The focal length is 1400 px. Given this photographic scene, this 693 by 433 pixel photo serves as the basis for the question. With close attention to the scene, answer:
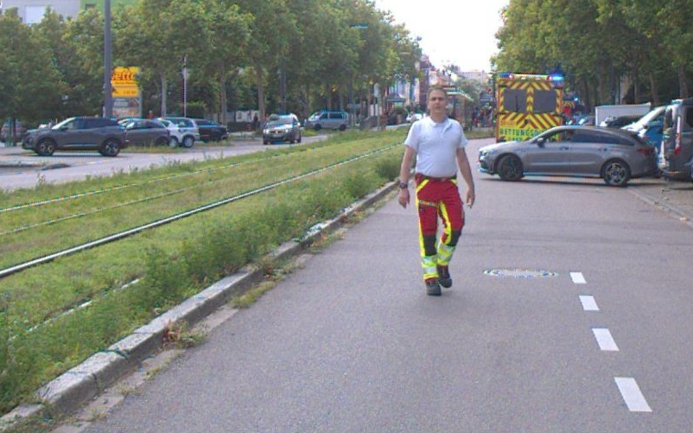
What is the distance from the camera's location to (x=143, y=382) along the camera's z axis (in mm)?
8018

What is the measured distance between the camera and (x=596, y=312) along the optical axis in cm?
1108

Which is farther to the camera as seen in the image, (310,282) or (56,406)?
(310,282)

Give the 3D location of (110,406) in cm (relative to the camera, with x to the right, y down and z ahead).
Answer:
(-121, 92, 736)

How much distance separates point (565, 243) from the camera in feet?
57.4

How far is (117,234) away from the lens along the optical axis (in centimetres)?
1875

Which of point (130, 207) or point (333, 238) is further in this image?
point (130, 207)

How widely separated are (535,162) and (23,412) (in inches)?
1148

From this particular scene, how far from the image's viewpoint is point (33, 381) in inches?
285

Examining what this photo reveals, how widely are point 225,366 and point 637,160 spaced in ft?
89.1

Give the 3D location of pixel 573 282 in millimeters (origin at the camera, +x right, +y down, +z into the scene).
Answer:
(2140, 590, 13146)

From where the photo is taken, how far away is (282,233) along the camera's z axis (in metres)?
15.8

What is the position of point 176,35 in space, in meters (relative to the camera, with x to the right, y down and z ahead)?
(-8.98, -9.13, 74.23)

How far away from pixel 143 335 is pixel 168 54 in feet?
217

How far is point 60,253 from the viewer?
627 inches

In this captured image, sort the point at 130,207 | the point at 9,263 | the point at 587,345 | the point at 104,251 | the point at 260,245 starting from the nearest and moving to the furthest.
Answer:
1. the point at 587,345
2. the point at 260,245
3. the point at 9,263
4. the point at 104,251
5. the point at 130,207

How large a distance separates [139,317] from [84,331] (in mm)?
1047

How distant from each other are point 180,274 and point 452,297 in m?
2.41

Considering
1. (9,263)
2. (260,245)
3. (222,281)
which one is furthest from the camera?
(9,263)

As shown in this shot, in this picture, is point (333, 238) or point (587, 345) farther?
point (333, 238)

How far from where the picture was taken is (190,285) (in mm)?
11465

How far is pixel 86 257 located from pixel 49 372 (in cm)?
733

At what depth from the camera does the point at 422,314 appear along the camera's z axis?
426 inches
